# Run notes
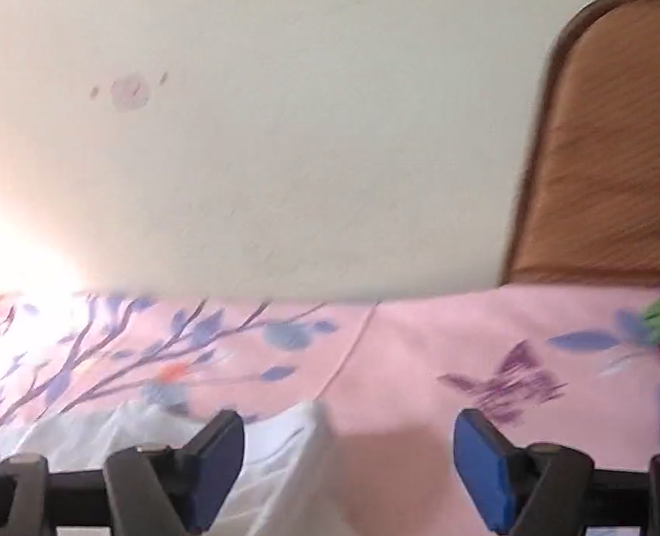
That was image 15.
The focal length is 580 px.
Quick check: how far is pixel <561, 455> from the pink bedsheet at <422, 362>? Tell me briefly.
~9.3 inches
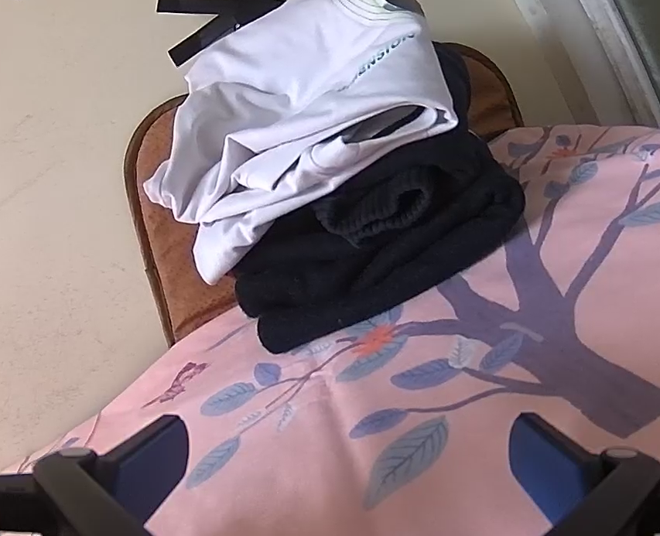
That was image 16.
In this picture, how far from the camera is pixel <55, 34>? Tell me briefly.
14.9 inches.
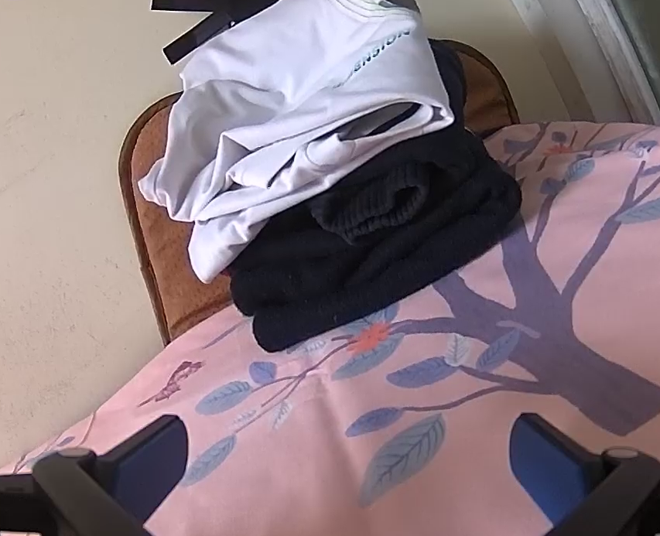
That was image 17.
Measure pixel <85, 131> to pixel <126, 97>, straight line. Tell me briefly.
I get 1.5 inches.
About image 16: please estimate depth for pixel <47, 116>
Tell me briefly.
Depth: 15.2 inches.
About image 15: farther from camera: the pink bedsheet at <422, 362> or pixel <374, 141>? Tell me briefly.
Probably the pink bedsheet at <422, 362>.
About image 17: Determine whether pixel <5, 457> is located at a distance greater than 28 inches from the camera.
no
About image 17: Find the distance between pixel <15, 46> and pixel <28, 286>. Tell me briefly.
It comes to 7.2 inches.
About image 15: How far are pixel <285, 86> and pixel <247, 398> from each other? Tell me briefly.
8.8 inches or so.
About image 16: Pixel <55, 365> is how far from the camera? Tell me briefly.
16.2 inches, roughly.
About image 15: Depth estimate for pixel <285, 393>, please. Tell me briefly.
Somewhere near 15.2 inches.
